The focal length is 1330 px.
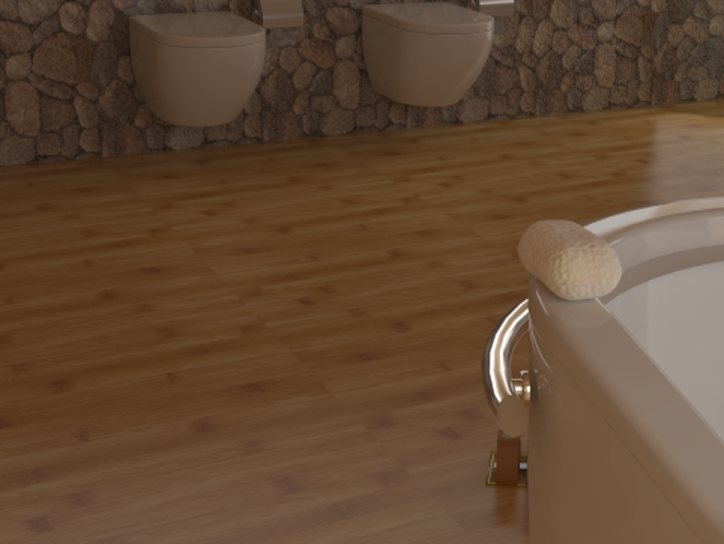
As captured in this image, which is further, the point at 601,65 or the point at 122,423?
the point at 601,65

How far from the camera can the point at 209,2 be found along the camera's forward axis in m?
4.82

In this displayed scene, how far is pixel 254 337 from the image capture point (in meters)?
3.34

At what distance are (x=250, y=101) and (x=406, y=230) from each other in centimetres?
116

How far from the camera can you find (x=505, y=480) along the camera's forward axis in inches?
104

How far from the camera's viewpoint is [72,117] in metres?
4.77

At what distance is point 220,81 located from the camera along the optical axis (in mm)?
4436

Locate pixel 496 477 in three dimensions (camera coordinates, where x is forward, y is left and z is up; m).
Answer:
(2.65, -0.27, -0.40)

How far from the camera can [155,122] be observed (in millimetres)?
4892

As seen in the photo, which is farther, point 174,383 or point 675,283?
point 174,383

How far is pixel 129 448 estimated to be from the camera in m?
2.81

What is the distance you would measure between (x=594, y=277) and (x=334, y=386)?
58.7 inches

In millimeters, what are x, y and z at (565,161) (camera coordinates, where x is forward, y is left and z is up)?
(4898, -755, 409)

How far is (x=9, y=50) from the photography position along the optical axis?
4.61 meters

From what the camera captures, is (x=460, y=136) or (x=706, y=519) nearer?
(x=706, y=519)

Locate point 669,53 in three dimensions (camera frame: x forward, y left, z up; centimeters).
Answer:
(570, -134, 96)

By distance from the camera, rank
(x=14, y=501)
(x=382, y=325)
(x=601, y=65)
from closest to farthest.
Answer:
(x=14, y=501), (x=382, y=325), (x=601, y=65)

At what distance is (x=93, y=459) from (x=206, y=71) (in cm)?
192

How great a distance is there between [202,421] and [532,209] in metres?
1.75

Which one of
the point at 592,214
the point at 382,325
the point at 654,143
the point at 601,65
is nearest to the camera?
the point at 382,325

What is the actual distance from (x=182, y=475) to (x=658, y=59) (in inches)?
144

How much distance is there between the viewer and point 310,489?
264cm

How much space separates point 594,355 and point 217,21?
3310 mm
